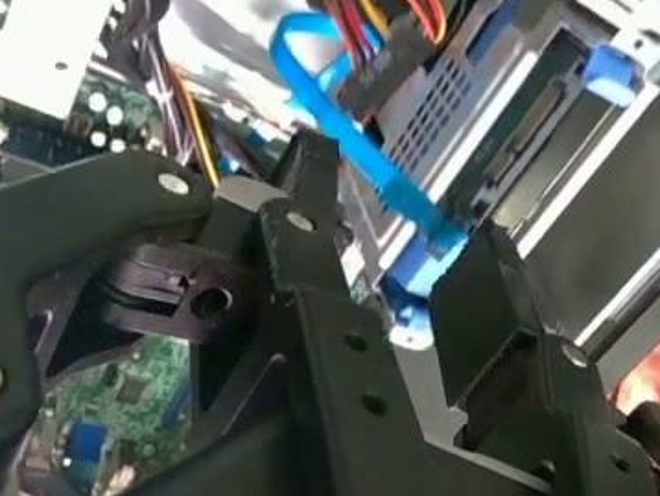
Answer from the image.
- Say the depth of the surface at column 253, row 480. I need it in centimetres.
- Roughly 7.2 centimetres
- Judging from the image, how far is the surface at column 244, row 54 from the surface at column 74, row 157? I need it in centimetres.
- Roughly 9.5 centimetres
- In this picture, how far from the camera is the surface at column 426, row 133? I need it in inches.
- Roughly 10.5 inches
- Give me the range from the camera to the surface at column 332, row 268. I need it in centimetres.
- Roughly 10.7 centimetres
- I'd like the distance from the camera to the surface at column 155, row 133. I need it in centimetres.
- Roughly 34.5 centimetres
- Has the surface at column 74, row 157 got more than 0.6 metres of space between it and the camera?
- No
